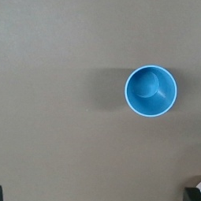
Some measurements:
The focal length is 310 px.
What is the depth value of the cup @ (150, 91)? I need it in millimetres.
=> The camera is separated from the cup @ (150, 91) by 588 millimetres.
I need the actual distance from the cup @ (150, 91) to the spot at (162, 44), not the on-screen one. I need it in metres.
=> The Euclidean distance from the cup @ (150, 91) to the spot at (162, 44) measures 0.094 metres.
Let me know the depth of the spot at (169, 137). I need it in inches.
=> The spot at (169, 137) lies at roughly 24.2 inches from the camera.
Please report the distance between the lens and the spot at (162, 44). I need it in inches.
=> The z-distance from the camera to the spot at (162, 44) is 23.0 inches.
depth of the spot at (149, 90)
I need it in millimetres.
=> The distance from the camera to the spot at (149, 90) is 588 millimetres.
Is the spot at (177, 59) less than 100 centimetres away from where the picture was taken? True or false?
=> True.
